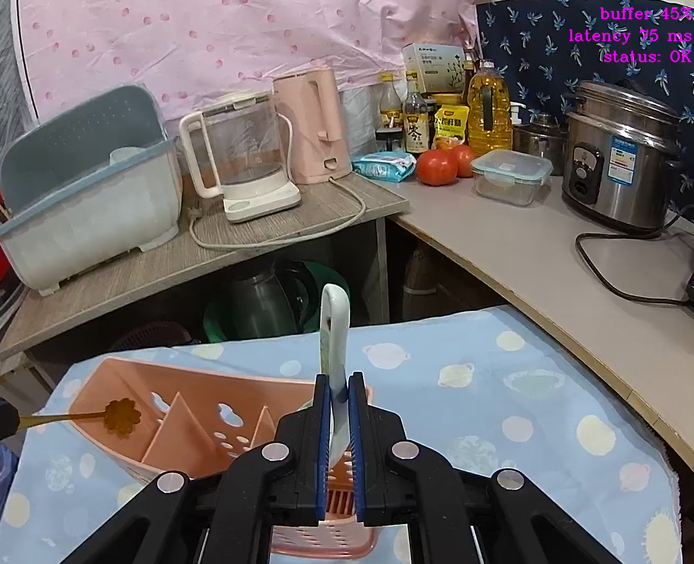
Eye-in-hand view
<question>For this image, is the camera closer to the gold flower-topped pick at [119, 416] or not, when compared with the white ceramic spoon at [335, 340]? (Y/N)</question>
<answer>N</answer>
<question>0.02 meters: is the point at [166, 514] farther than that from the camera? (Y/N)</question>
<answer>Y</answer>
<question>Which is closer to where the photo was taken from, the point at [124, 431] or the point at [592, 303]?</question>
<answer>the point at [124, 431]</answer>
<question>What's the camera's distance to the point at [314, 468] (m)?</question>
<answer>about 0.070 meters</answer>
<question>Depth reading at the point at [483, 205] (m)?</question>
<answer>about 0.594 meters</answer>
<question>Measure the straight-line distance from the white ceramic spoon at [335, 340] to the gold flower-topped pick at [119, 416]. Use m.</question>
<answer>about 0.190 meters</answer>
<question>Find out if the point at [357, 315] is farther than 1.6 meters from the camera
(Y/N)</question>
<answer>N</answer>
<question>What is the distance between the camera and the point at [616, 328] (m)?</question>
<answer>about 0.301 meters</answer>
